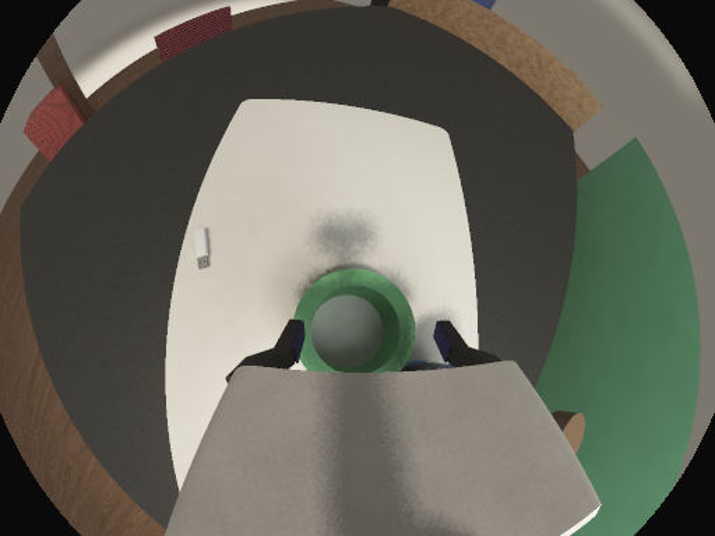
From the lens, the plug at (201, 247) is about 22.1 cm away.
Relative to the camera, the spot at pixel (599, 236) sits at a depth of 51.1 cm.
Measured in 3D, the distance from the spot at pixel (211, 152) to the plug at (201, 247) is 15.2 cm.
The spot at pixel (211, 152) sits 26.7 cm from the camera.
